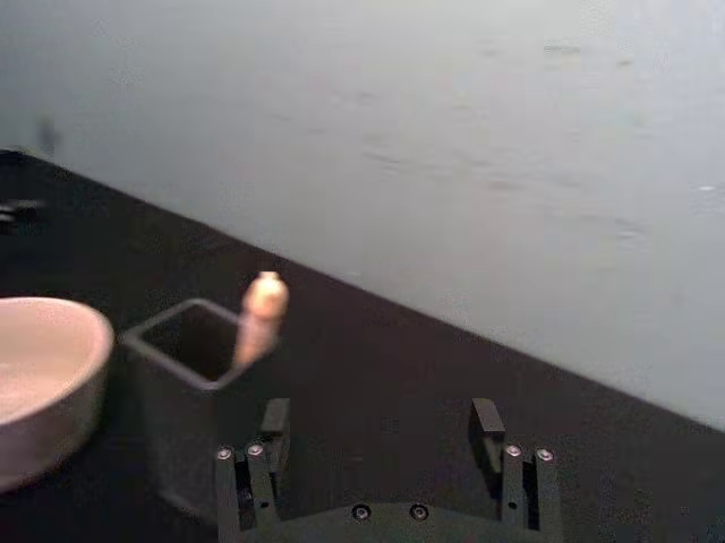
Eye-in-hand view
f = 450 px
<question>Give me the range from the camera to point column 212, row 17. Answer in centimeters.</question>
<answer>51.4 cm</answer>
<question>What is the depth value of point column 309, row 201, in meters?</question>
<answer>0.544 m</answer>
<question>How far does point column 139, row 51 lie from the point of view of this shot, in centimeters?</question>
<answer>58.9 cm</answer>
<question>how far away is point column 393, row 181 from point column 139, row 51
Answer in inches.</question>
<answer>15.7 in</answer>
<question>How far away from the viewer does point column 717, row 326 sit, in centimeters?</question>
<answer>38.2 cm</answer>
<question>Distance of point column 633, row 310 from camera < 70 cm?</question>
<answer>yes</answer>
